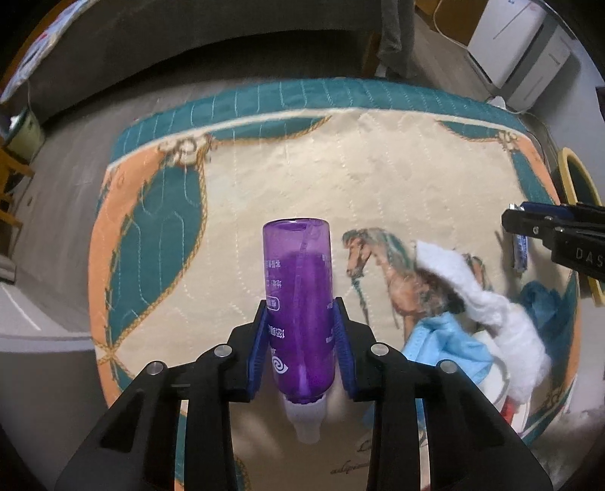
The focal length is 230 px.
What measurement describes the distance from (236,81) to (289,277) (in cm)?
63.2

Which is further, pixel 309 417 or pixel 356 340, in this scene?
pixel 309 417

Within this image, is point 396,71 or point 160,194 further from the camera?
point 396,71

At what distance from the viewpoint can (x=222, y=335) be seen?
12.7 cm

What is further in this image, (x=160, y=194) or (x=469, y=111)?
(x=469, y=111)

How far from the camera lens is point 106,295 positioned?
0.127 metres

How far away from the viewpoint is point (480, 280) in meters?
0.136

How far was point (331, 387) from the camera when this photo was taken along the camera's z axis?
12.1 centimetres

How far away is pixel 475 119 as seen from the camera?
6.51 inches

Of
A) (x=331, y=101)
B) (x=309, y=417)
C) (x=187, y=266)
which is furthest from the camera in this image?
(x=331, y=101)

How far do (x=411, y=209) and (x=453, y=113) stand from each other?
130 millimetres

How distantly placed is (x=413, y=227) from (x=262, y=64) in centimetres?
66.4

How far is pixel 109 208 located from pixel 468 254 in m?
0.286

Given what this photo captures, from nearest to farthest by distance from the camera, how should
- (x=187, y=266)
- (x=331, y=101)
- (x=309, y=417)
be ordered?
(x=309, y=417), (x=187, y=266), (x=331, y=101)

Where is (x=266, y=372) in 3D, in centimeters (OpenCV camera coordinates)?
(-2.2, 7.2, 12.2)

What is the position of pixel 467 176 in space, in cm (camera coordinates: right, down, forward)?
(13.9, -6.1, 15.5)

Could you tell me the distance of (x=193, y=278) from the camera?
13.5cm

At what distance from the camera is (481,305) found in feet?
0.364

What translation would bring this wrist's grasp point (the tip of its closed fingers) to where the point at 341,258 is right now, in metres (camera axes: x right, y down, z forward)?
(0.024, -0.029, 0.010)

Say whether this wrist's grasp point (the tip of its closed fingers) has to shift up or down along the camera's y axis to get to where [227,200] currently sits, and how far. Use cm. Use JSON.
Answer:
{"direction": "up", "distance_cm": 6.7}

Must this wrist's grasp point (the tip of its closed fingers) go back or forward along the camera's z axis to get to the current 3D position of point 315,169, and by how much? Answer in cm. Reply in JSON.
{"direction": "forward", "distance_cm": 2.2}

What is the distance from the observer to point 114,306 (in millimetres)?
125

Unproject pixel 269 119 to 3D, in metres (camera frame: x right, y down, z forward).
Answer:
(-0.026, -0.099, 0.157)

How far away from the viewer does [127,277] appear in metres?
0.131

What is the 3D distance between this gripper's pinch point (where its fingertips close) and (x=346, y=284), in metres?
0.030

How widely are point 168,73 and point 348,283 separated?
0.870m

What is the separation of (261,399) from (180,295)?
8.2 cm
